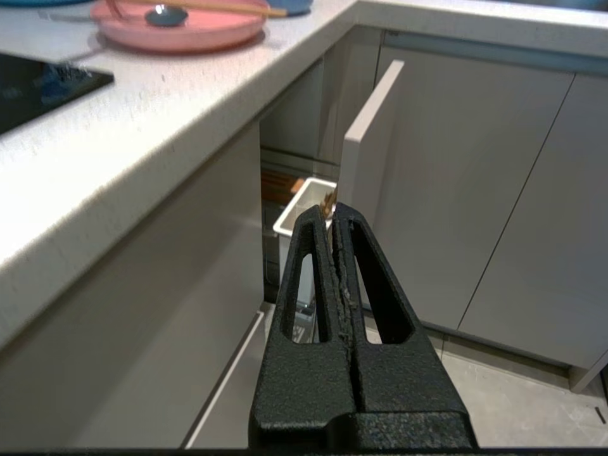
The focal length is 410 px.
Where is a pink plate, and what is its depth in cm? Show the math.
Position in the image: (212, 30)
Edges: (98, 21), (251, 38)
Size in the image = √((251 − 98)² + (38 − 21)²) = 154 px
Physical size ≈ 14.8 cm
Depth = focal length × physical size ÷ size in the image = 410 × 14.8 ÷ 154 = 39.4 cm
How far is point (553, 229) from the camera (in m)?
0.811
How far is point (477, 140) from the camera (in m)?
0.758
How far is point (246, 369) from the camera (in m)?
0.693
